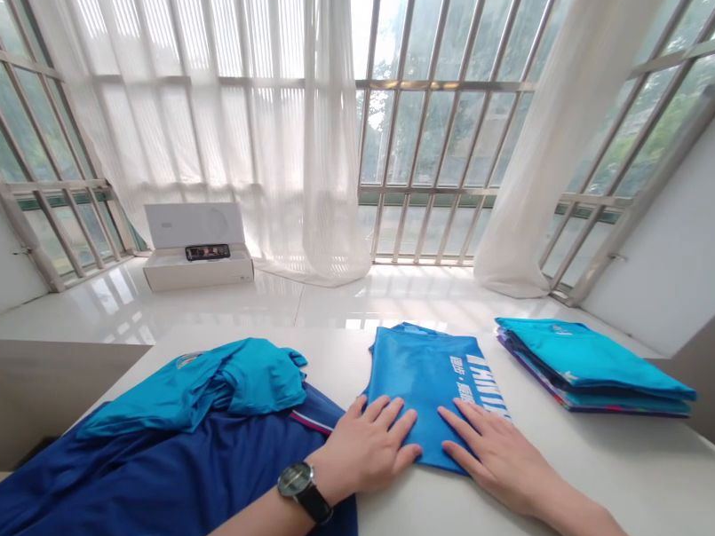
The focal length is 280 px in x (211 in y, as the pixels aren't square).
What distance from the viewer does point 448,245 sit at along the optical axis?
50.89 inches

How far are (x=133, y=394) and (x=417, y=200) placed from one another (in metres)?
1.154

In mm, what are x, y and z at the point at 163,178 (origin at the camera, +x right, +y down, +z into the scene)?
(-752, -459, 1000)

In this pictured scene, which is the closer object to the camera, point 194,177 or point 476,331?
point 476,331

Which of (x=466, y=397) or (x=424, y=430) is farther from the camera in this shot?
(x=466, y=397)

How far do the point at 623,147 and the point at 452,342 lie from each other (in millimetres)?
865

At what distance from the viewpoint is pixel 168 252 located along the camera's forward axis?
1007mm

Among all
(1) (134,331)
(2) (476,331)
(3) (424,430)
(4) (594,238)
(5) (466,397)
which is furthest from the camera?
(1) (134,331)

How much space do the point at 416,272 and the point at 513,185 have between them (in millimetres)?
554

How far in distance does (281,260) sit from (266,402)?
2.783 ft

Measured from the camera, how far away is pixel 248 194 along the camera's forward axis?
107.3 centimetres

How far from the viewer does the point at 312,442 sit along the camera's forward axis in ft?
1.167

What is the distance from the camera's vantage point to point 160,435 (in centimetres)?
31.6

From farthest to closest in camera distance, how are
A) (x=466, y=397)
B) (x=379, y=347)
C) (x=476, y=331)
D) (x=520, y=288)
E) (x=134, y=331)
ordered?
(x=134, y=331) > (x=520, y=288) > (x=476, y=331) > (x=379, y=347) > (x=466, y=397)

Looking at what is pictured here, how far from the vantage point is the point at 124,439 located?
30.8 cm

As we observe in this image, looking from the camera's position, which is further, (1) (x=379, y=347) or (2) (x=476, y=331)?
(2) (x=476, y=331)

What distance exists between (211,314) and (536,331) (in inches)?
57.69

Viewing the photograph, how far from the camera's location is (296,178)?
3.322ft

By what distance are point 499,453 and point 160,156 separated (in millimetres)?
1378

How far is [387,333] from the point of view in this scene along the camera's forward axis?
24.02 inches

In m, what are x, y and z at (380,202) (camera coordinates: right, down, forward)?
(0.086, -0.349, 1.137)

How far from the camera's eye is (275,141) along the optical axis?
94.3cm

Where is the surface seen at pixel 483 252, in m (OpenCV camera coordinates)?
(0.483, -0.077, 1.137)
